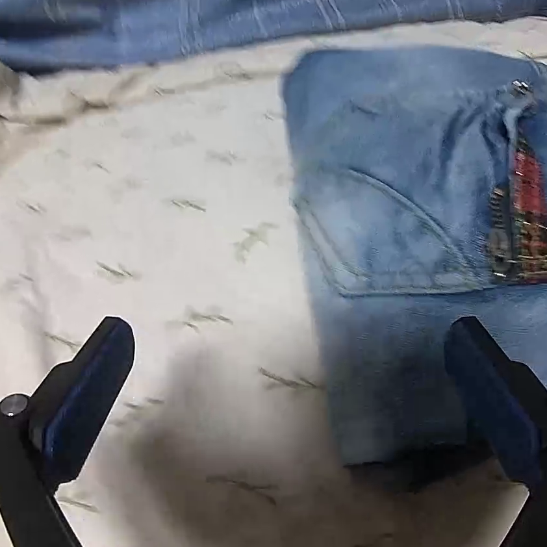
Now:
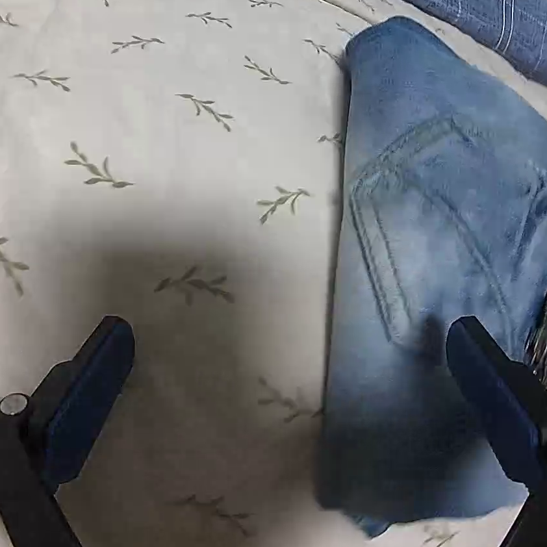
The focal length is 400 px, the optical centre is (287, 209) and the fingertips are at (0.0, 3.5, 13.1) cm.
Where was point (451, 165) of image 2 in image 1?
[354, 139]
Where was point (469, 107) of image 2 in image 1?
[372, 84]
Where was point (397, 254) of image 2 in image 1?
[329, 229]
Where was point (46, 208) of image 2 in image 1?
[87, 305]
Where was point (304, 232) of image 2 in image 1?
[278, 252]
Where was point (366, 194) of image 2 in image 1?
[300, 199]
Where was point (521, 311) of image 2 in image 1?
[461, 224]
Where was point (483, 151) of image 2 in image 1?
[389, 111]
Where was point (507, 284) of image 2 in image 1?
[437, 206]
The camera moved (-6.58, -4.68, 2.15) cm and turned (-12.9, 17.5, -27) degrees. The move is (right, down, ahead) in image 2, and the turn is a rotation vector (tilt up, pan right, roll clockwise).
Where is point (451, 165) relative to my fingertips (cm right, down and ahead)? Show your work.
Same point in image 1: (354, 139)
Lens distortion: large, but it mostly cancels out here
With the camera's turn undone = (354, 139) rotated by (12.9, -17.5, 27) degrees = (283, 57)
Parallax in x = 283 − 451 = -168 px
Pixels from centre = 283 − 287 = -4 px
Depth = (focal length × move right − pixels from centre × move ahead) ÷ parallax = (400 × (-6.58) − (-4) × 2.15) ÷ (-168) = (-2632 − (-8.6)) ÷ (-168) = -2623.4 ÷ (-168) = 15.6 cm
Right of the camera ≈ 6.8 cm
Down from the camera ≈ -1.8 cm
From the fingertips = (right, down, depth) − fingertips = (6.8, -1.8, 15.6) − (0.0, 3.5, 13.1) = (6.8, -5.3, 2.5) cm
Between the fingers? no
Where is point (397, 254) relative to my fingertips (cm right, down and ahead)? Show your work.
Same point in image 1: (329, 229)
Lens distortion: small
With the camera's turn undone = (329, 229) rotated by (12.9, -17.5, 27) degrees = (217, 129)
Parallax in x = 217 − 397 = -180 px
Pixels from centre = 217 − 287 = -70 px
Depth = (focal length × move right − pixels from centre × move ahead) ÷ parallax = (400 × (-6.58) − (-70) × 2.15) ÷ (-180) = (-2632 − (-150.5)) ÷ (-180) = -2481.5 ÷ (-180) = 13.8 cm
Right of the camera = (x − centre x) × depth ÷ focal length = (397 − 287) × 13.8 ÷ 400 = 3.8 cm
Down from the camera = (y − centre y) × depth ÷ focal length = (254 − 209) × 13.8 ÷ 400 = 1.6 cm
From the fingertips = (right, down, depth) − fingertips = (3.8, 1.6, 13.8) − (0.0, 3.5, 13.1) = (3.8, -1.9, 0.7) cm
Between the fingers? maybe
